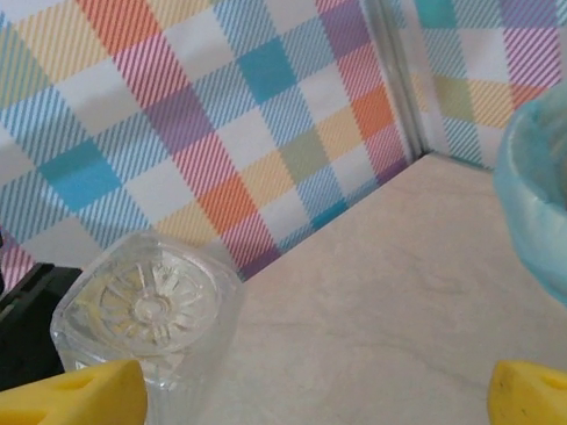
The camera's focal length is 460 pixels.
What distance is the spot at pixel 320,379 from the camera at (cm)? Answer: Around 59.8 cm.
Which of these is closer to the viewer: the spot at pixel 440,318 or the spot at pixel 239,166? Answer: The spot at pixel 440,318 is closer.
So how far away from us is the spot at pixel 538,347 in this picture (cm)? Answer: About 50.7 cm.
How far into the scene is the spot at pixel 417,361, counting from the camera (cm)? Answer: About 55.8 cm from the camera.
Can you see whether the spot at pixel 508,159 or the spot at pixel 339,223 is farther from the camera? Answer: The spot at pixel 339,223 sits farther back.
